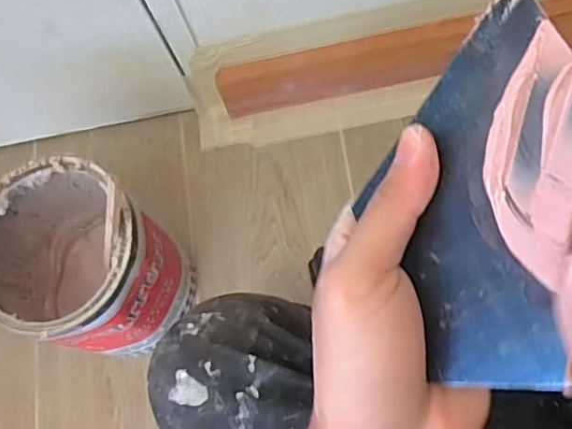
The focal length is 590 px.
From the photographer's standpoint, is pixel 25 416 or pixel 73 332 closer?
pixel 73 332

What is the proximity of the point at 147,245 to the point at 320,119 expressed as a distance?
27.9cm

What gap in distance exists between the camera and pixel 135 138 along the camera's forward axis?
740 millimetres

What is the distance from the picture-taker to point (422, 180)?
21.5 cm

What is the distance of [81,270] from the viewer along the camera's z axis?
679 millimetres

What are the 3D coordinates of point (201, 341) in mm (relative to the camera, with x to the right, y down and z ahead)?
(-62, 93, 431)

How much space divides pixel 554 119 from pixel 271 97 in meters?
0.561

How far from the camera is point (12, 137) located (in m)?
0.759

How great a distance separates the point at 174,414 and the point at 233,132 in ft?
1.300

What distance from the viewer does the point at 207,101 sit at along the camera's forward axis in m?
0.728

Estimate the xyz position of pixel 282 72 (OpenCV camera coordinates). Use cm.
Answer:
(-0.4, -16.6, 69.6)

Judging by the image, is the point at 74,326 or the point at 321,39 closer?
the point at 74,326

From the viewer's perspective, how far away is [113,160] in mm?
738

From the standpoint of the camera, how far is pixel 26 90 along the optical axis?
71.7 centimetres

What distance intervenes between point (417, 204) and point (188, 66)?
19.84 inches

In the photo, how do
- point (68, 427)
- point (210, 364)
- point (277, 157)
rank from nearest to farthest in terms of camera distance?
point (210, 364) < point (68, 427) < point (277, 157)

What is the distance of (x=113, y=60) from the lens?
64.8 centimetres

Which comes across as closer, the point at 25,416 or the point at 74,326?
the point at 74,326

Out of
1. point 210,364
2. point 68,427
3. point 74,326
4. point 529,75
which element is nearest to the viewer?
point 529,75

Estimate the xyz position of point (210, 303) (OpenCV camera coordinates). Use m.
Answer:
(-0.060, 0.071, 0.468)

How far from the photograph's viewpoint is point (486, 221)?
0.206 m

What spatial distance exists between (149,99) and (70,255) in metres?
0.205

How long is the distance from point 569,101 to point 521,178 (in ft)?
0.093
